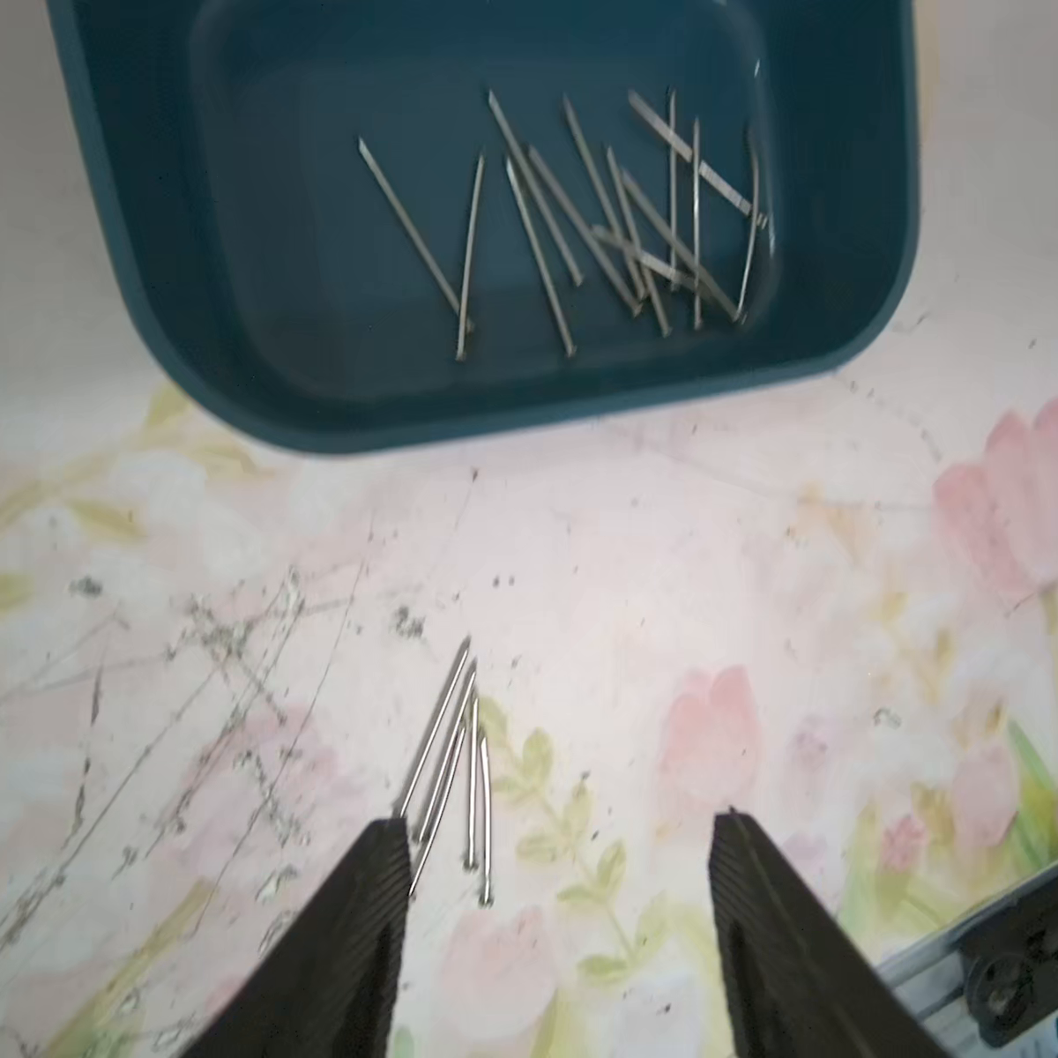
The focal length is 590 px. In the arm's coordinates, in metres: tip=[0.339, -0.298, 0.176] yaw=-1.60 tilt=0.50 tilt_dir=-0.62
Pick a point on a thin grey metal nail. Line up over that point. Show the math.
Thin grey metal nail: at (510, 160)
Spot straight below the gripper: (451, 622)
Error right in the picture ≈ 0.024 m
Error up in the picture ≈ 0.169 m
Picture right, in the arm's axes = (cos(yaw), sin(yaw)) = (cos(-1.60), sin(-1.60)) = (-0.029, -1.000)
Picture up, in the arm's axes = (-sin(yaw), cos(yaw)) = (1.000, -0.029)
Move = error right · picture right + error up · picture up = 0.024 · (-0.029, -1.000) + 0.169 · (1.000, -0.029) = (0.168, -0.029) m
Goal = tip + move = (0.339, -0.298) + (0.168, -0.029) = (0.507, -0.327) m
Length of the move = √(0.168² + (-0.029)²) = 0.170 m
Lined up to begin with (within 0.02 m)? 0.170 ≥ 0.02, so no
